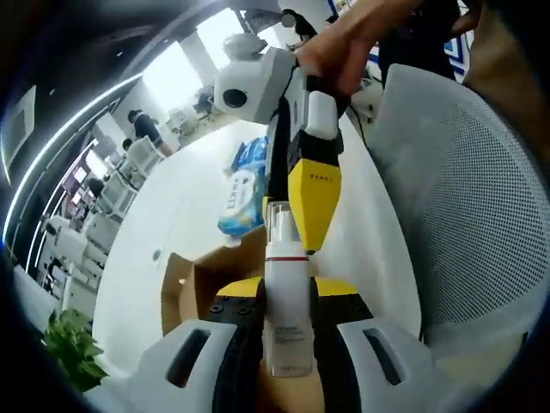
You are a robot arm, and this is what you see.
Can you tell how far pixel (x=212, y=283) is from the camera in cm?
24.4 centimeters
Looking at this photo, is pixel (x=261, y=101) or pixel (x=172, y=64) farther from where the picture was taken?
Pixel (x=172, y=64)
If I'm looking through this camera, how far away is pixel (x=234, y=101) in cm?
14.4 centimeters
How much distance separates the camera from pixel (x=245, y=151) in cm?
44.3 centimeters
